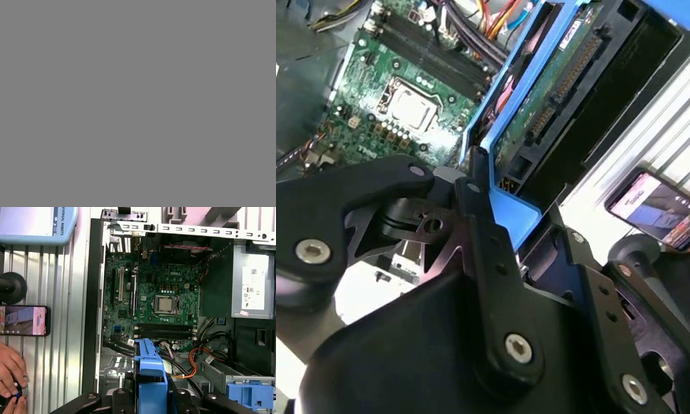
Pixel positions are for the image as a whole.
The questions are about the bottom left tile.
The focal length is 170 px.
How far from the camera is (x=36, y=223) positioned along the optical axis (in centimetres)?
41.9

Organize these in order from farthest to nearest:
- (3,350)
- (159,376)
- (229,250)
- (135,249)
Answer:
(3,350)
(135,249)
(229,250)
(159,376)

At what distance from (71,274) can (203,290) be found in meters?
0.351

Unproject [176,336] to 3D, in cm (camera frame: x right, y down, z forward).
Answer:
(9.9, 6.2, 43.9)

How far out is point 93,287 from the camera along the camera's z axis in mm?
283

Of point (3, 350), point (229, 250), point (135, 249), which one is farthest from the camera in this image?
point (3, 350)

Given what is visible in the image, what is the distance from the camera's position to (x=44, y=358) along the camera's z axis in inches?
17.67

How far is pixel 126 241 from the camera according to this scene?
0.362 meters

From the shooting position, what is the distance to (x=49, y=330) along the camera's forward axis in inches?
17.53

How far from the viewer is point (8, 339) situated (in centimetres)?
44.8

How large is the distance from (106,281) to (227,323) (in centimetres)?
34.1

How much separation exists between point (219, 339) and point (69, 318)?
407mm

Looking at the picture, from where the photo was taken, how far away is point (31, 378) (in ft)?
1.465

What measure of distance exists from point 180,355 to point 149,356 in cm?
32.5

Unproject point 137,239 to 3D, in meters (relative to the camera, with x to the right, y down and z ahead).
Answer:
(-0.001, -0.148, 0.345)

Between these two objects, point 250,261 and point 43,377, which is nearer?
point 250,261

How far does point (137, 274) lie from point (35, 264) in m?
0.285

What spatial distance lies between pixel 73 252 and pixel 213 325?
42.3cm

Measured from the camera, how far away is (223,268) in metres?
0.345

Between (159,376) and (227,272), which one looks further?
(227,272)

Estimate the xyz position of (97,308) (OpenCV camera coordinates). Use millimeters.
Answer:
(-68, -6, 284)

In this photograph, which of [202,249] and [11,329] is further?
[11,329]

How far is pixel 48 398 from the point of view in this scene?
449 mm
